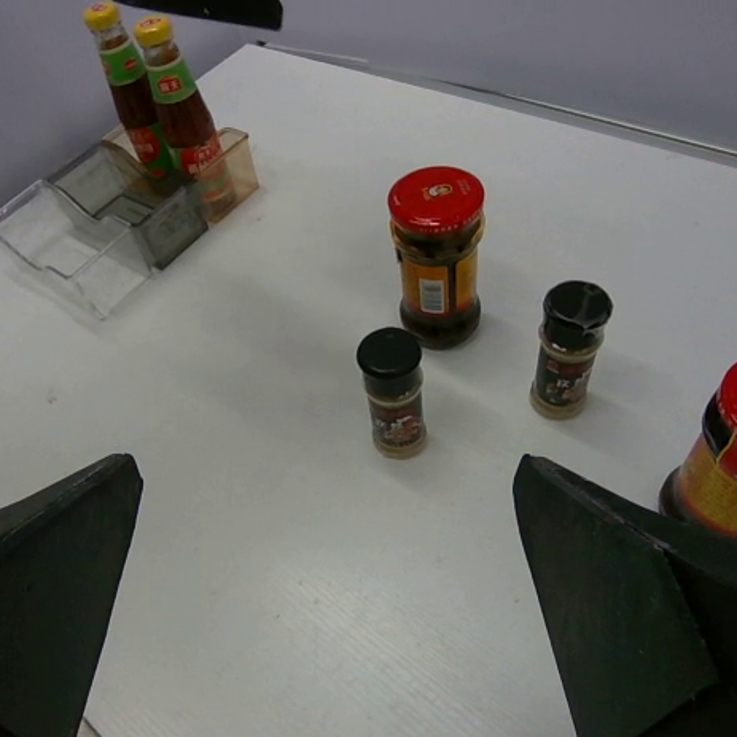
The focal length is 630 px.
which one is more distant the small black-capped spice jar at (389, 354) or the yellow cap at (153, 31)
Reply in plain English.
That would be the yellow cap.

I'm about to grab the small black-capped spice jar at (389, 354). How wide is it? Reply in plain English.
roughly 3.4 centimetres

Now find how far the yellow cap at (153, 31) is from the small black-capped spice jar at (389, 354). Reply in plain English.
They're about 36.4 centimetres apart.

